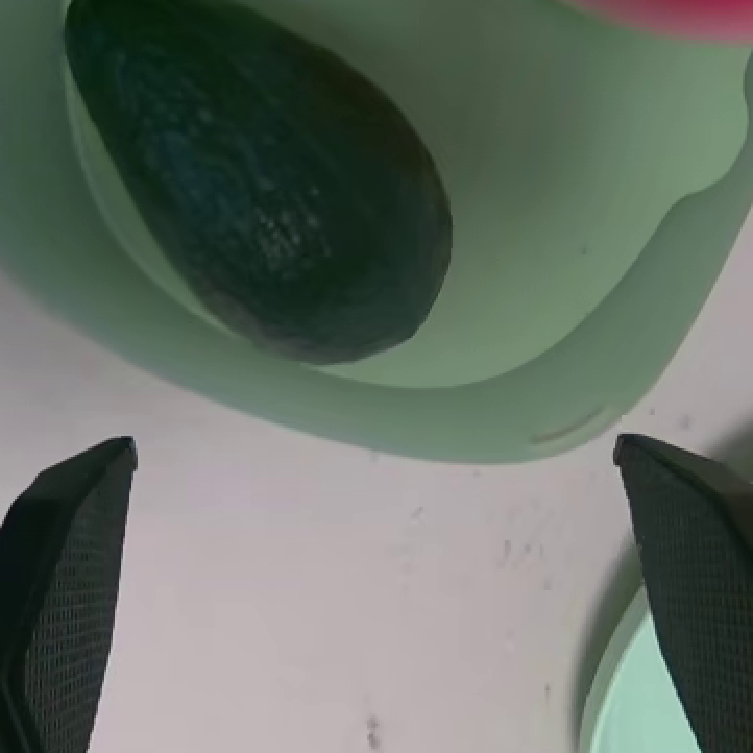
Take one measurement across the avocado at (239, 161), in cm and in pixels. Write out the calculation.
Real size: about 5.5 cm
Edge pixels: (146, 226), (362, 77)
Apparent size = sqrt((362 - 146)^2 + (226 - 77)^2) = 262 px
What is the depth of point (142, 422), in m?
0.225
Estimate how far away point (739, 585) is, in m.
0.092
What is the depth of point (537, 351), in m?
0.243
